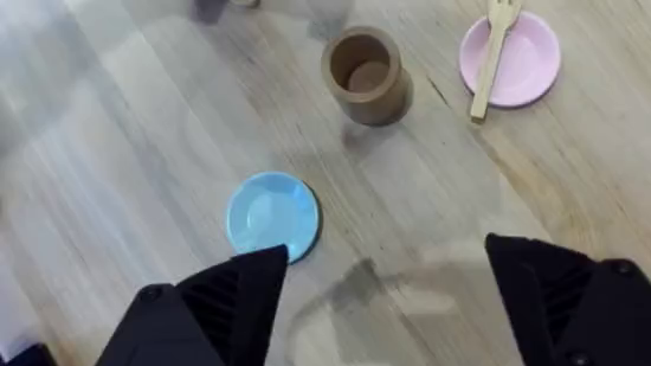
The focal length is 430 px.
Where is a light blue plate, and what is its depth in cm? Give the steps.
Pixel: (274, 216)
Opposite edges: (228, 206), (321, 224)
Apparent size = sqrt((321 - 228)**2 + (224 - 206)**2) = 95 px
Physical size ~ 8.2 cm
Depth = focal length * physical size / apparent size = 430 * 8.2 / 95 = 37.1 cm
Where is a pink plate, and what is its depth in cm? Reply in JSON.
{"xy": [529, 59], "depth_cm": 34.9}
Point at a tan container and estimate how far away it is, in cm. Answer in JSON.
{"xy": [363, 74], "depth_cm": 36.2}
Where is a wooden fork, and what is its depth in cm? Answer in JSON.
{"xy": [491, 53], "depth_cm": 34.2}
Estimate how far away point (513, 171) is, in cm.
34.8
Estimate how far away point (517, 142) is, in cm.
35.0
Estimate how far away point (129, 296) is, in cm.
37.6
